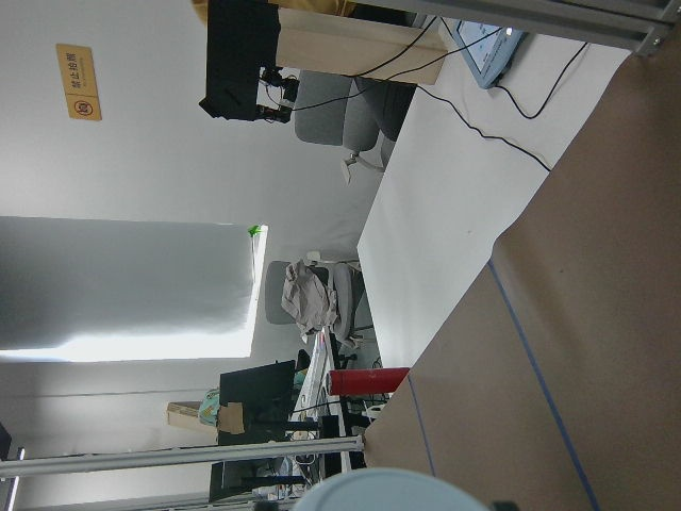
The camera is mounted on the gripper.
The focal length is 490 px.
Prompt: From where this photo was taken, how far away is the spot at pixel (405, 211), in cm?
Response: 137.5 centimetres

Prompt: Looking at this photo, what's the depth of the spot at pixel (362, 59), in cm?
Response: 113.7 centimetres

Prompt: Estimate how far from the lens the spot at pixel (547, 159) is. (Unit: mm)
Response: 809 millimetres

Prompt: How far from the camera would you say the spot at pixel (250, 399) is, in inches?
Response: 83.0 inches

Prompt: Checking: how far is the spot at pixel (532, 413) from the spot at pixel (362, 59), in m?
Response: 0.841 metres

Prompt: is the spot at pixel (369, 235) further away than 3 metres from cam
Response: no

